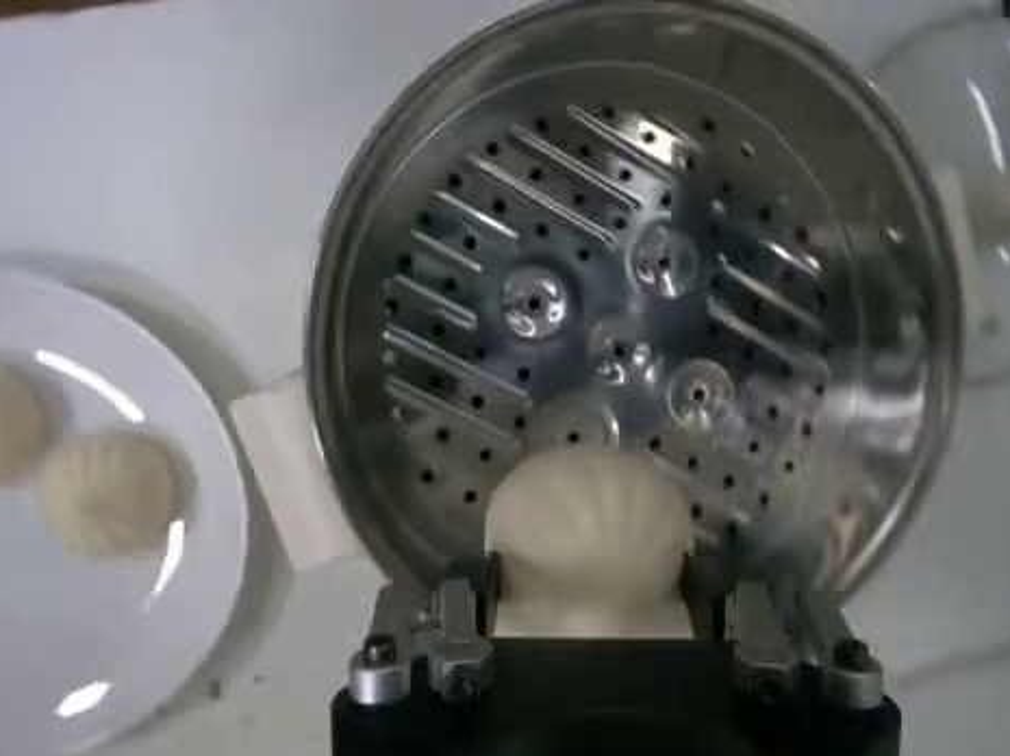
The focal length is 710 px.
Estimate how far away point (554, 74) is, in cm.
32.7
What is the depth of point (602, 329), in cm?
36.2
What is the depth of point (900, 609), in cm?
58.7
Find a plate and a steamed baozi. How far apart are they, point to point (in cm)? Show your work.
Plate: pixel (44, 641), depth ≈ 46.6 cm
Steamed baozi: pixel (107, 487), depth ≈ 46.0 cm
Difference in the image plane ≈ 11.3 cm
Depth difference = 46.6 − 46.0 = 0.6 cm
Straight-line distance = √(difference in the image plane² + depth difference²) = √(11.3² + 0.6²) = 11.3 cm
